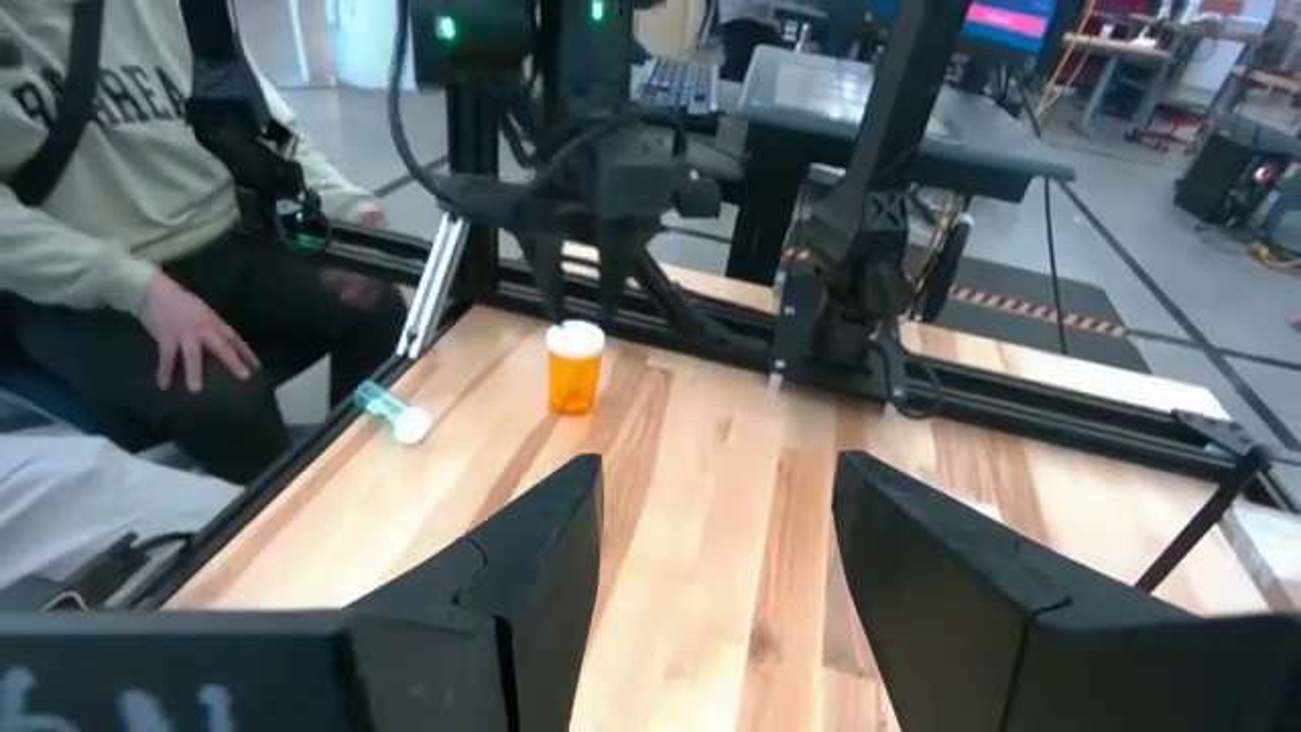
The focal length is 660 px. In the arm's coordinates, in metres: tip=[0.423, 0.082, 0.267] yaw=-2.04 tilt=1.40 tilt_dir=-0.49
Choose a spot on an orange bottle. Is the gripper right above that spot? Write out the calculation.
Orange bottle: pixel (576, 371)
Where the gripper would land: below the image
Gap right in the image ≈ -0.054 m
Gap up in the image ≈ 0.363 m
Image right, in the arm's axes = (cos(yaw), sin(yaw)) = (cos(-2.04), sin(-2.04)) = (-0.452, -0.892)
Image up, in the arm's axes = (-sin(yaw), cos(yaw)) = (0.892, -0.452)
Move = gap right × image right + gap up × image up = -0.054 × (-0.452, -0.892) + 0.363 × (0.892, -0.452) = (0.348, -0.116) m
Target = tip + move = (0.423, 0.082) + (0.348, -0.116) = (0.771, -0.034) m
Length of the move = √(0.348² + (-0.116)²) = 0.367 m
Lined up (within 0.02 m)? 0.367 ≥ 0.02, so no
